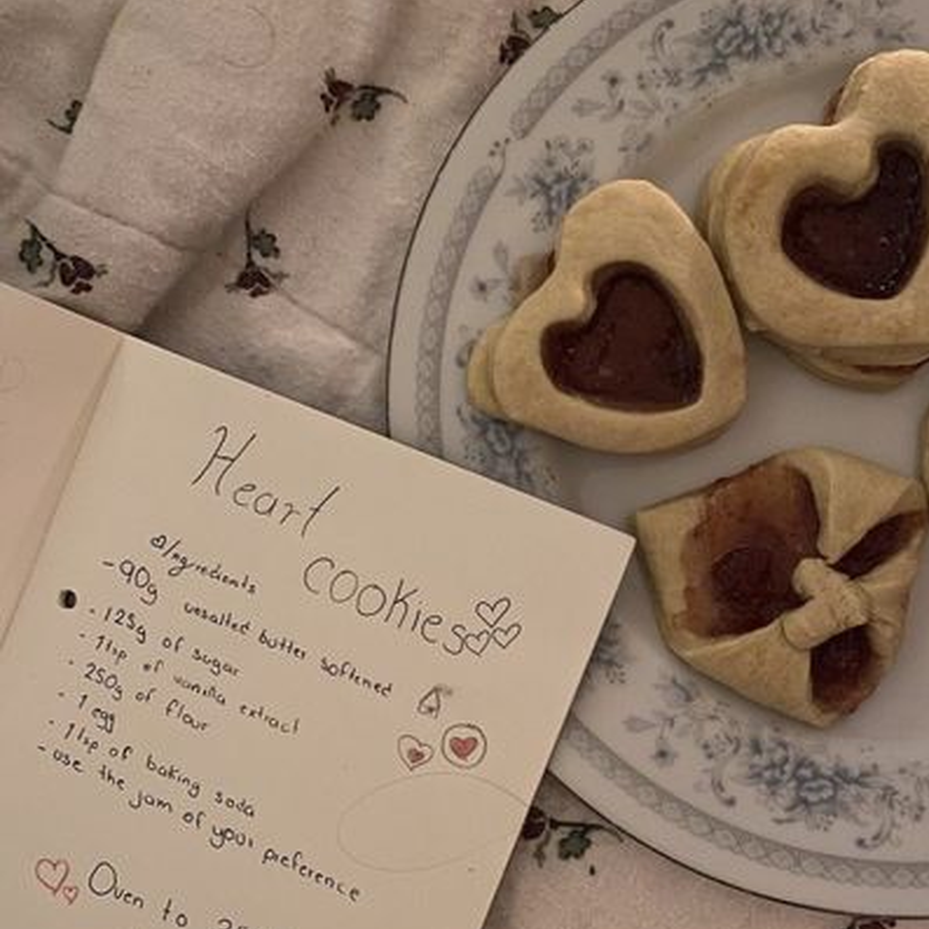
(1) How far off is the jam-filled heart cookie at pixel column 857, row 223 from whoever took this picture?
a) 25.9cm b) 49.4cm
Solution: b
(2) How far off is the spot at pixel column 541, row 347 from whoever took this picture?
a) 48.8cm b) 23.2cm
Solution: a
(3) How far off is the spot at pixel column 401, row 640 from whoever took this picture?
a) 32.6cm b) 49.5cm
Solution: b
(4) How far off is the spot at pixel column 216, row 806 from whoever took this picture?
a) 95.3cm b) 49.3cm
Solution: b
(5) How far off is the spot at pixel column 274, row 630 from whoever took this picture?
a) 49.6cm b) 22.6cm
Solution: a
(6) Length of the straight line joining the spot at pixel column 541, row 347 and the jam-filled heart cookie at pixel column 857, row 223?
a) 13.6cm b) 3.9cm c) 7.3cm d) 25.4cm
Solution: c
